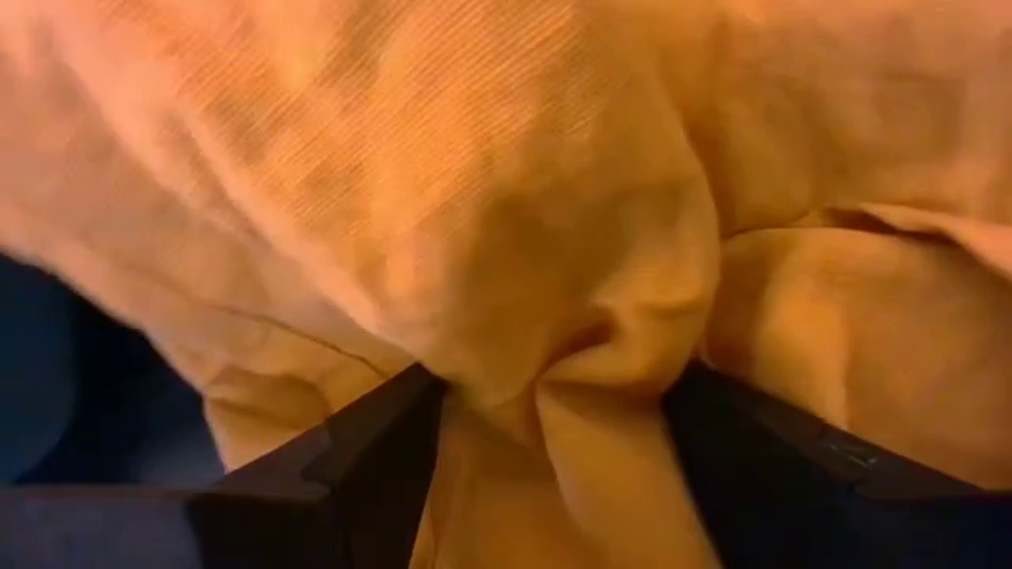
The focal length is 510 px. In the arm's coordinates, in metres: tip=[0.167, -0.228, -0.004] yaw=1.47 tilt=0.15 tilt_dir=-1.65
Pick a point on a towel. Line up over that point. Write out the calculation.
Towel: at (552, 380)
Going straight down, the gripper lands at: (557, 379)
Offset right in the picture ≈ -0.001 m
Offset up in the picture ≈ 0.009 m
Picture right, in the arm's axes = (cos(yaw), sin(yaw)) = (cos(1.47), sin(1.47)) = (0.101, 0.995)
Picture up, in the arm's axes = (-sin(yaw), cos(yaw)) = (-0.995, 0.101)
Move = offset right × picture right + offset up × picture up = -0.001 × (0.101, 0.995) + 0.009 × (-0.995, 0.101) = (-0.009, 0.000) m
New position = tip + move = (0.167, -0.228) + (-0.009, 0.000) = (0.158, -0.228) m
Distance to move = √((-0.009)² + 0.000²) = 0.009 m
Lined up before the move (within 0.02 m)? 0.009 < 0.02, so yes
